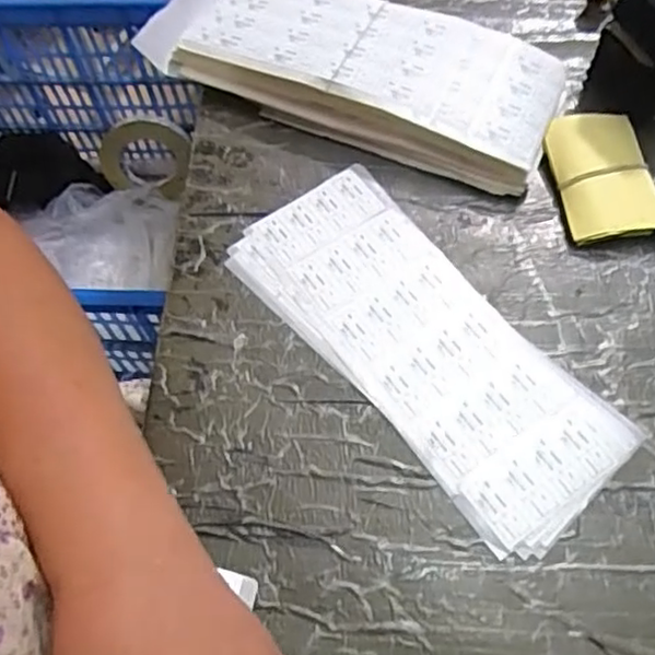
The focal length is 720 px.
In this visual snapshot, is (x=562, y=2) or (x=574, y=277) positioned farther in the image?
(x=562, y=2)

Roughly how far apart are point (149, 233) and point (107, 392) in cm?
72.6

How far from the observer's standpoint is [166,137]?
101.3 centimetres

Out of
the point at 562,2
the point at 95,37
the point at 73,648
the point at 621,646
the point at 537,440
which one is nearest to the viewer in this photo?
the point at 73,648

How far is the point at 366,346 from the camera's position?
43.1 cm

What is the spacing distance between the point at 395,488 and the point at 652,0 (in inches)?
12.69

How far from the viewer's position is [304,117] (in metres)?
0.501

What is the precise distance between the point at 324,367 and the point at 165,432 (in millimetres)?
99

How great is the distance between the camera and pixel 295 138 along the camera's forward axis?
1.647 feet

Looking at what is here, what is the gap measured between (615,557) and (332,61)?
0.351 m

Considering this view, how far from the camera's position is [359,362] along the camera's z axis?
42.7cm

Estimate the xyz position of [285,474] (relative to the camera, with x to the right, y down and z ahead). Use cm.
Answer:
(-2.3, 8.1, 39.8)

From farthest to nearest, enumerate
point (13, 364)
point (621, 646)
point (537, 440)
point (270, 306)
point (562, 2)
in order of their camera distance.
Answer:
point (562, 2)
point (270, 306)
point (537, 440)
point (621, 646)
point (13, 364)

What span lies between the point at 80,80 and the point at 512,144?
67.3cm

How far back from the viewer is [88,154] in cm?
104.2

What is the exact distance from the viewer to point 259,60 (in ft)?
1.607

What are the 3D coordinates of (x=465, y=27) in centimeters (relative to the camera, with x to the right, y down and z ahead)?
(9.5, -20.5, 49.2)

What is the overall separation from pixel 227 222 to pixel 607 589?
31.2 cm

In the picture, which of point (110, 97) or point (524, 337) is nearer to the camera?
point (524, 337)

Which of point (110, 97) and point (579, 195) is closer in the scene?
point (579, 195)

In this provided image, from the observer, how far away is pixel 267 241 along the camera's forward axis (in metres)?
0.464

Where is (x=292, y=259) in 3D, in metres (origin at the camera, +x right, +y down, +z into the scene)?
(-0.022, -0.043, 0.458)

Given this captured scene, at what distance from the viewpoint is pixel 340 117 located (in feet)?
1.609
